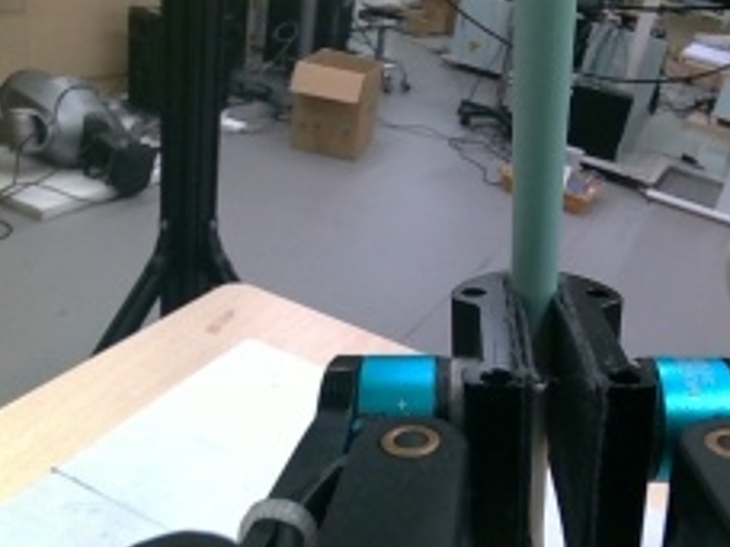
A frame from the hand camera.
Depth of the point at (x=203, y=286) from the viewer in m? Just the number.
1.41

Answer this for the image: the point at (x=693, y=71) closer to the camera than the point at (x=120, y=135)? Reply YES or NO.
NO

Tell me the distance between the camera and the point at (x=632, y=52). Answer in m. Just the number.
3.31

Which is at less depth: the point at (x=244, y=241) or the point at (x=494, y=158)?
point at (x=244, y=241)

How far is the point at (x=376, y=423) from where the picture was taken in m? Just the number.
0.07

